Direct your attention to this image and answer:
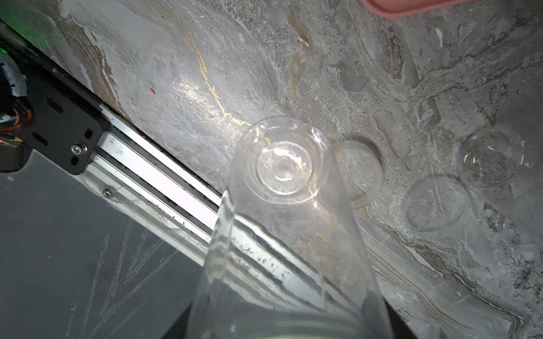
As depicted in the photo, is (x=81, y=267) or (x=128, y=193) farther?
(x=81, y=267)

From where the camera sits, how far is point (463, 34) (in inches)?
7.60

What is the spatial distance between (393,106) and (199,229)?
0.241m

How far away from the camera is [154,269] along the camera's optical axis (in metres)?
0.318

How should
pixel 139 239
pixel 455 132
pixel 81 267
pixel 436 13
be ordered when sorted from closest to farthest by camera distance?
pixel 436 13
pixel 455 132
pixel 139 239
pixel 81 267

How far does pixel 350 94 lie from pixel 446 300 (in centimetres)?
27.8

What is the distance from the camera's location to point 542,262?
263mm

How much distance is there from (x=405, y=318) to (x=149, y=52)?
257 millimetres

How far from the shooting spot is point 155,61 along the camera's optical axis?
0.230 m

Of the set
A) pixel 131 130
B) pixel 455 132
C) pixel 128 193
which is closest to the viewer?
pixel 455 132

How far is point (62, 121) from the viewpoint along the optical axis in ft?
0.819

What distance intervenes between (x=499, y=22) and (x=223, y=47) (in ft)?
0.758

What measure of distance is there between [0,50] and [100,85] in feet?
0.252

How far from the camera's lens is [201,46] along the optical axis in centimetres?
22.1

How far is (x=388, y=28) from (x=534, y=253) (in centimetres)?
29.2

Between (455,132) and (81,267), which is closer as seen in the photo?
(455,132)

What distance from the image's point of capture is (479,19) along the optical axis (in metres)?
0.188

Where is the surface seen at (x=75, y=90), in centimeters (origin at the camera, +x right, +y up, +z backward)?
(-18.5, 7.0, -24.7)

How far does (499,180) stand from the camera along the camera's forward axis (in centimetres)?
23.4

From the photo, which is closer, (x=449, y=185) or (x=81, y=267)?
(x=449, y=185)

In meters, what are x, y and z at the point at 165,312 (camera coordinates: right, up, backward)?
(-0.140, -0.179, -0.343)

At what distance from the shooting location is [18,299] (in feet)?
1.190

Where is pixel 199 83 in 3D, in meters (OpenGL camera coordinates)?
(-0.066, 0.075, -0.233)
